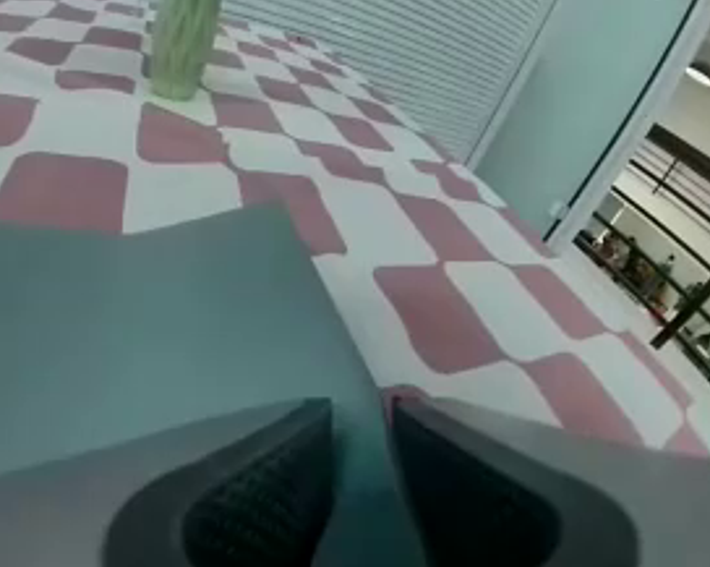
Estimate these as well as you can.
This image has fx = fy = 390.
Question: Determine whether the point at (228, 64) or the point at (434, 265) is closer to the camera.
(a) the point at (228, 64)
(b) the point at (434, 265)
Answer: (b) the point at (434, 265)

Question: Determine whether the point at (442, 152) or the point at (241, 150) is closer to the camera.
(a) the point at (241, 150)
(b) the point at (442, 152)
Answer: (a) the point at (241, 150)

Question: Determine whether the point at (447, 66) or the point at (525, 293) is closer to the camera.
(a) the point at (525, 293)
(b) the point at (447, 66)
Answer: (a) the point at (525, 293)

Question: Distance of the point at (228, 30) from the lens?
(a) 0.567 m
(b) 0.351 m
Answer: (a) 0.567 m

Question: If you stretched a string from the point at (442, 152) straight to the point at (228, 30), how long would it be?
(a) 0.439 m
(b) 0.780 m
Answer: (a) 0.439 m

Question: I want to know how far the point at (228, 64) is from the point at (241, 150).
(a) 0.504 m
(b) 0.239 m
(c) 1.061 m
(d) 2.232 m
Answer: (b) 0.239 m

